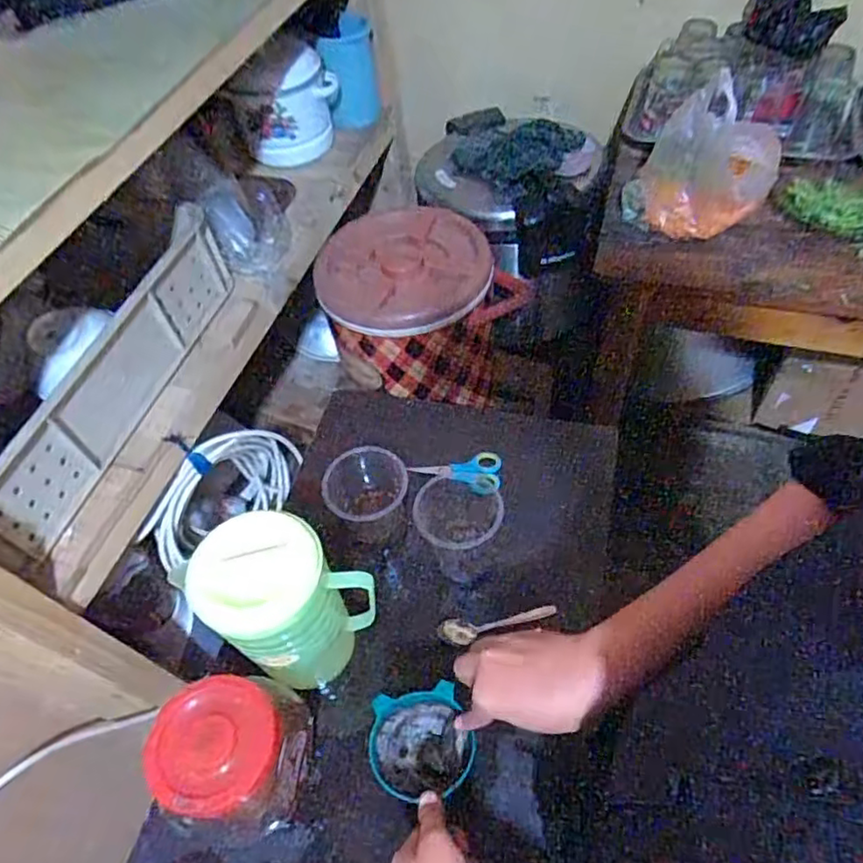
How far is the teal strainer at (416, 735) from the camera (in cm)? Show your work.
Endpoints: (445, 680), (445, 798)
True span ≈ 10.0 cm
Span in pixels = 798 - 680 = 118 px
Focal length ≈ 630 px
Depth = focal length * true span / span in pixels = 630 * 10.0 / 118 = 53.4 cm
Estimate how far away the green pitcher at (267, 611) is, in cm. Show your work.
Endpoints: (201, 540), (350, 659)
True span ≈ 18.2 cm
Span in pixels = sqrt((350 - 201)^2 + (659 - 540)^2) = 191 px
Depth = focal length * true span / span in pixels = 630 * 18.2 / 191 = 60.0 cm
